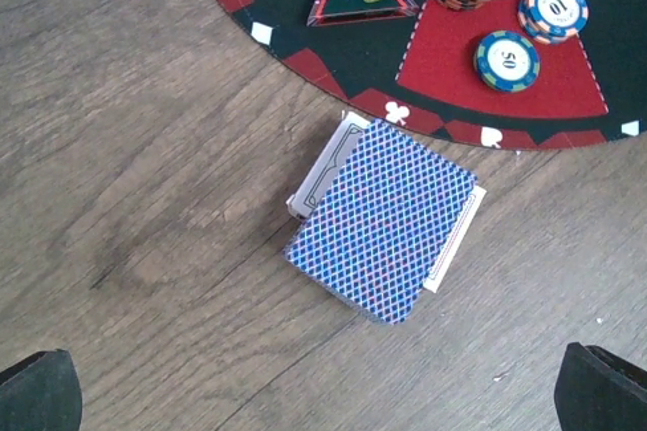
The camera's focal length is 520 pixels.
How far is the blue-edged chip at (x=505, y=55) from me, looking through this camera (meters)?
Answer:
approx. 0.317 m
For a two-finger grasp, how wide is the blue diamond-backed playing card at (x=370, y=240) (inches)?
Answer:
approx. 2.5 in
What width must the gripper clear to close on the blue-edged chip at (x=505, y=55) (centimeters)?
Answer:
approx. 4.1 cm
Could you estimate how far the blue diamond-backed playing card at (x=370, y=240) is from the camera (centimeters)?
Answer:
approx. 25.5 cm
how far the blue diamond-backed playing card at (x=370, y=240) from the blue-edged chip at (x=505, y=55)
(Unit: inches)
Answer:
approx. 6.0 in
